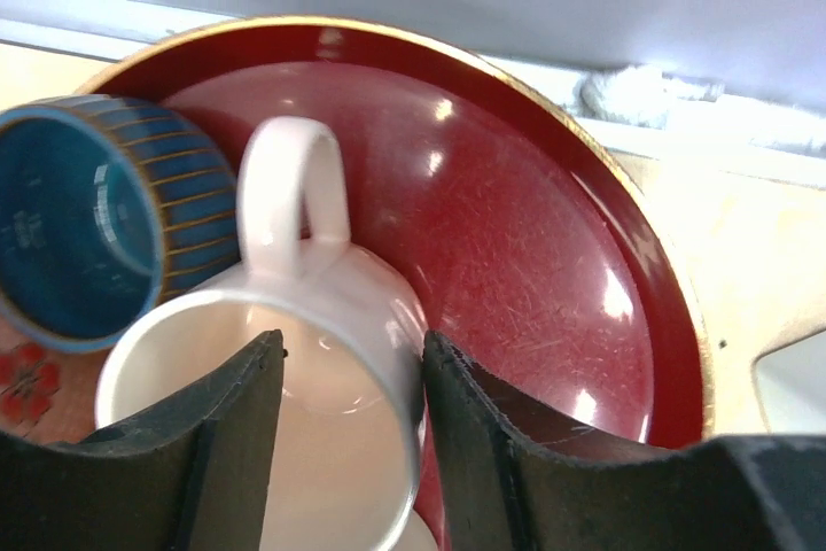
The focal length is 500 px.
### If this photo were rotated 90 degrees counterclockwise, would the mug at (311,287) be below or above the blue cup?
Above

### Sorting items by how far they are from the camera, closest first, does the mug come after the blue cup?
No

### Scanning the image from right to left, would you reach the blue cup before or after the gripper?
After

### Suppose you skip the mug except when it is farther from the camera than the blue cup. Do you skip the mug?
Yes

